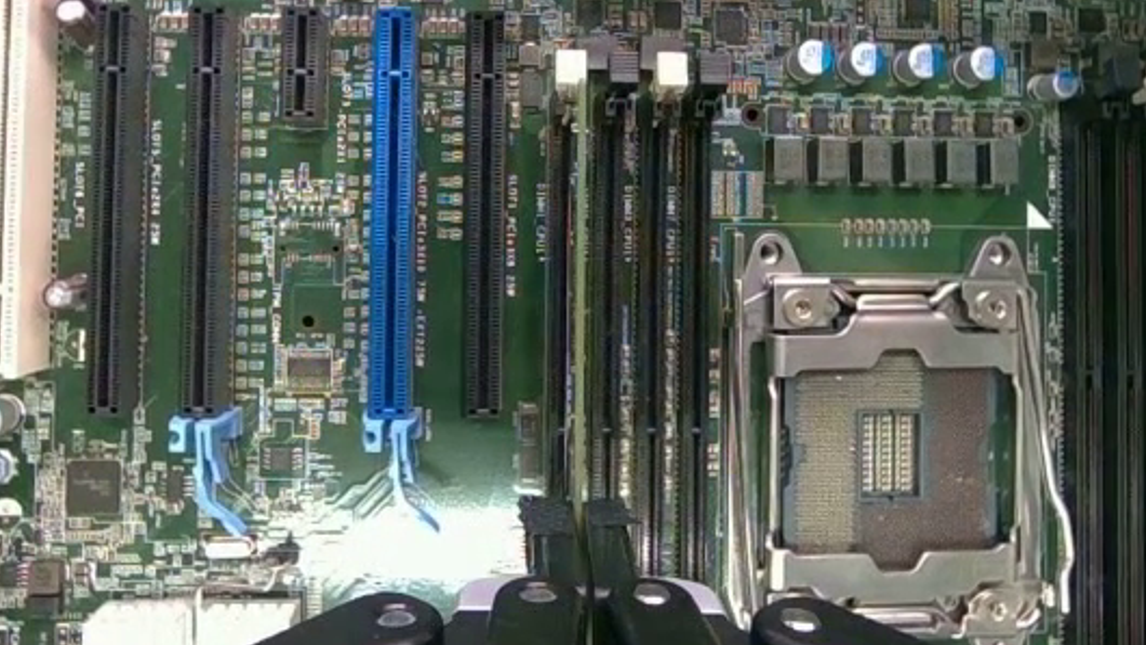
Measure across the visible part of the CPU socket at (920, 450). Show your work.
Real size: about 7.9 cm
Edges: (726, 447), (1052, 453)
Apparent size = sqrt((1052 - 726)^2 + (453 - 447)^2) = 326 px
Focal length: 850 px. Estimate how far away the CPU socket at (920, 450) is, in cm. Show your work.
Depth = focal length * real size / apparent size = 850 * 7.9 / 326 = 20.6 cm
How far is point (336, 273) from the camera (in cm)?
19.7
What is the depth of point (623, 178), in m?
0.200
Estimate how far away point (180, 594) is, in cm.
19.3
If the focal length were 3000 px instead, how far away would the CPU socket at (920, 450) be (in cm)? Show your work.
Depth = focal length * real size / apparent size = 3000 * 7.9 / 326 = 72.7 cm
